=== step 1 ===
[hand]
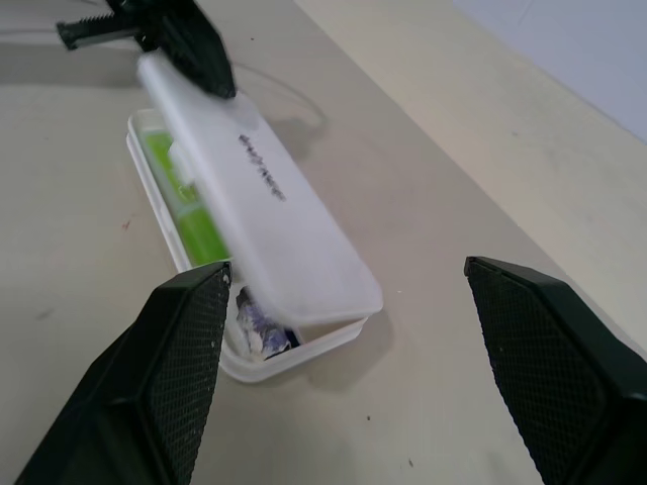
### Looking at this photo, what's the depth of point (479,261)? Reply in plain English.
The scene depth at point (479,261) is 9.8 centimetres.

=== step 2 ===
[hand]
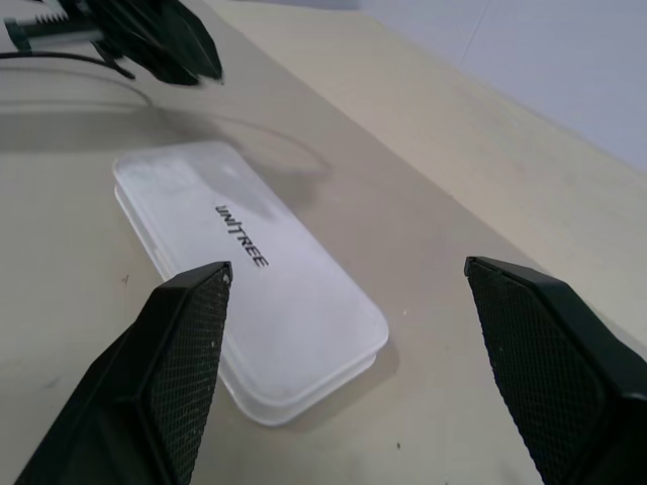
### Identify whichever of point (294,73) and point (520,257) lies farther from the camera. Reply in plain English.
Comparing point (294,73) with point (520,257), the object at greater depth is point (294,73).

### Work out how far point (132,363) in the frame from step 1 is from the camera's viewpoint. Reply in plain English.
The distance from the camera to point (132,363) in the frame from step 1 is 6.1 centimetres.

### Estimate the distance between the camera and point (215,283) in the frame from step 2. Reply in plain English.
The scene depth at point (215,283) in the frame from step 2 is 9.1 centimetres.

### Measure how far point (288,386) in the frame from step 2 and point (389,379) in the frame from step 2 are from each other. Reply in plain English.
The vector from point (288,386) in the frame from step 2 to point (389,379) in the frame from step 2 has a length of 6.1 centimetres.

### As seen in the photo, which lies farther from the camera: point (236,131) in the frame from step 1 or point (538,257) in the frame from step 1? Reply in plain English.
Seen from the camera, of point (236,131) in the frame from step 1 and point (538,257) in the frame from step 1 the further one is point (538,257) in the frame from step 1.

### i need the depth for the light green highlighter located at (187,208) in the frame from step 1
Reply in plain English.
Relative to the camera, the light green highlighter located at (187,208) in the frame from step 1 sits at a depth of 23.1 centimetres.

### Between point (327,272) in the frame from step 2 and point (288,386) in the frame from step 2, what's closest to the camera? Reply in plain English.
Of point (327,272) in the frame from step 2 and point (288,386) in the frame from step 2, the lower depth value goes to point (288,386) in the frame from step 2.

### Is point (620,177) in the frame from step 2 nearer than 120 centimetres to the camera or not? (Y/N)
Y

